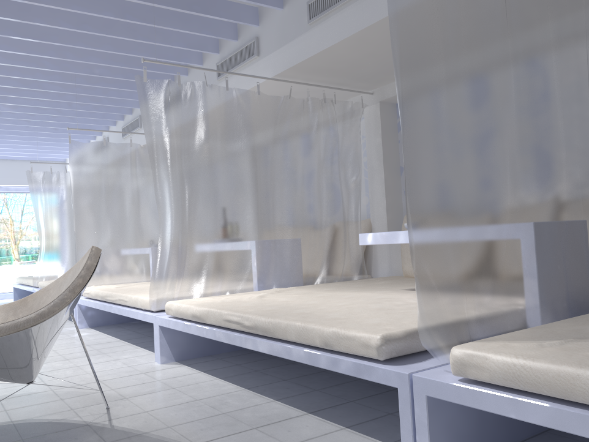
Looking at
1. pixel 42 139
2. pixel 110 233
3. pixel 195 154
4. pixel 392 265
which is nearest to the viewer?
pixel 195 154

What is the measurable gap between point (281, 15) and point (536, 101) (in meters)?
2.42

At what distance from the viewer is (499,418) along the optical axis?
5.94 feet

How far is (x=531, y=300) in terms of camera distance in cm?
204

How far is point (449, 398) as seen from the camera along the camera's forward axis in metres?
1.55

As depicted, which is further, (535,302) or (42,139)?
(42,139)

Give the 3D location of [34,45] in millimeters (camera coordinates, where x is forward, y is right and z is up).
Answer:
(4663, -2236, 1509)

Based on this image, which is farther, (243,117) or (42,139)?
(42,139)

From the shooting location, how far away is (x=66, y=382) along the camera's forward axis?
308 centimetres

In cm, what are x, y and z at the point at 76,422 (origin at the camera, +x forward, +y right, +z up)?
(235, -94, -87)

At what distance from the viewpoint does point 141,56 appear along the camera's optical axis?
4838 mm

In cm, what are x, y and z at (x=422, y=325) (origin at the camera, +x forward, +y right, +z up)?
(167, 39, -32)

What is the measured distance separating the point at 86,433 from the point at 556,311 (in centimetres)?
192

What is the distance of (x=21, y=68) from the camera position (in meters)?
5.23

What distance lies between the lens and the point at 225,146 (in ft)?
12.7

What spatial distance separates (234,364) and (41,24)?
114 inches

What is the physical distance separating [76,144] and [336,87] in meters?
2.68

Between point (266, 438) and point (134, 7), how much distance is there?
3375 millimetres

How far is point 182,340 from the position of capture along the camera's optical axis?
352cm

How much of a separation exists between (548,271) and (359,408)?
956mm

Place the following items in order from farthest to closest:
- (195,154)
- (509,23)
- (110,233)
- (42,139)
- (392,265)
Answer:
(42,139) > (110,233) > (392,265) > (195,154) > (509,23)

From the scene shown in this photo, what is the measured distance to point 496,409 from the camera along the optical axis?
1.42m

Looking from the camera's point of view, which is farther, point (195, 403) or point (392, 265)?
point (392, 265)
